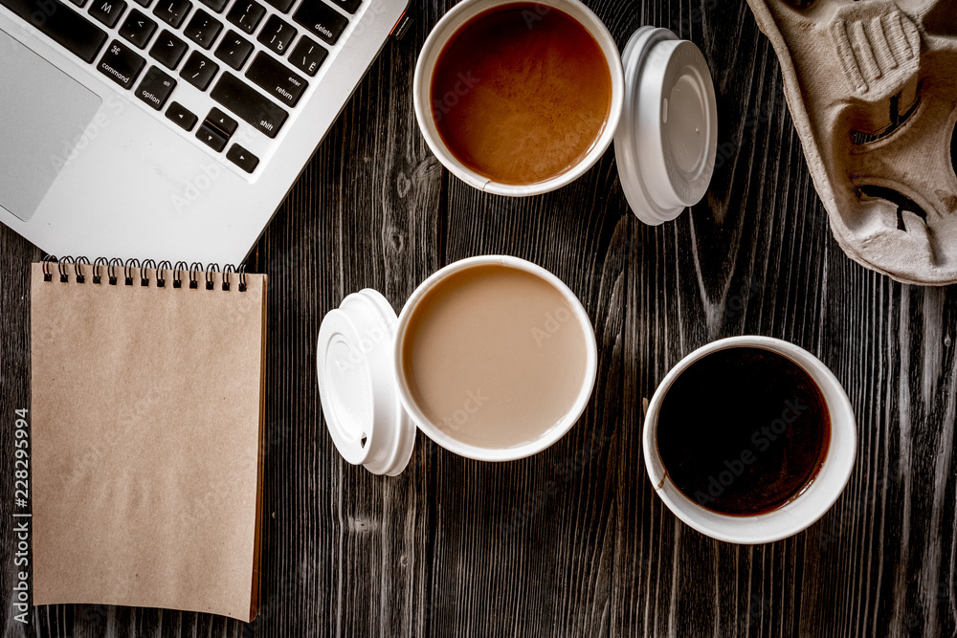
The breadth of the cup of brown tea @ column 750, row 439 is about 9.2 cm.
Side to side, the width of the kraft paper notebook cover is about 11.2 cm.
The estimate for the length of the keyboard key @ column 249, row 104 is 3.6 cm.
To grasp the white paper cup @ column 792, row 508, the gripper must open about 8.7 cm.
